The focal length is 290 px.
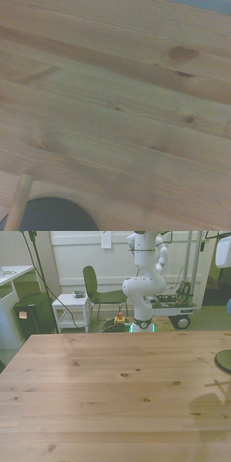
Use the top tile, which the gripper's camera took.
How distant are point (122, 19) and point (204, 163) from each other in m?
0.279

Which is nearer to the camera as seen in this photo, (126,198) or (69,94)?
(126,198)

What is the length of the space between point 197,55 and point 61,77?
9.10 inches

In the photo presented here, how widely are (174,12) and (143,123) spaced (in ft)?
0.704

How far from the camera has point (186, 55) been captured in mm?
502

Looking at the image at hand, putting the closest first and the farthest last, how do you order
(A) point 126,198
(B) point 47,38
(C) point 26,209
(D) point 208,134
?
(C) point 26,209, (A) point 126,198, (D) point 208,134, (B) point 47,38

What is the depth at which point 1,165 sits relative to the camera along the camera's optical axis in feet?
1.398

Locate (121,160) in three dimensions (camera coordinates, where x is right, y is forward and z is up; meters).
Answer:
(0.009, 0.440, -0.068)

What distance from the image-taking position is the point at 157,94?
47.6cm

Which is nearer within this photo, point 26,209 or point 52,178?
point 26,209

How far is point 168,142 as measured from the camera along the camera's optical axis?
45.3 centimetres

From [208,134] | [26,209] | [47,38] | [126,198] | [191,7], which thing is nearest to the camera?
[26,209]

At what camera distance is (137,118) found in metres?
0.462

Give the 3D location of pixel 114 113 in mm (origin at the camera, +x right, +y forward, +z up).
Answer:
(-2, 463, 3)

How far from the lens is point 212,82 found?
1.602 feet

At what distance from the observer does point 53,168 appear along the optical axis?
1.410 ft

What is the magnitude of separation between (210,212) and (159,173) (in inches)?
3.49

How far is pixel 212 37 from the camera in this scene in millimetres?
515

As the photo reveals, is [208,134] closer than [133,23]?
Yes

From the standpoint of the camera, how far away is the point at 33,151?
1.430 feet

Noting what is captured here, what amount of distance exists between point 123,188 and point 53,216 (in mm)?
106

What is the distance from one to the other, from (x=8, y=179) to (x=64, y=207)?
0.308 feet

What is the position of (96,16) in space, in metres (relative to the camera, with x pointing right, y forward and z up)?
(-0.034, 0.516, 0.175)
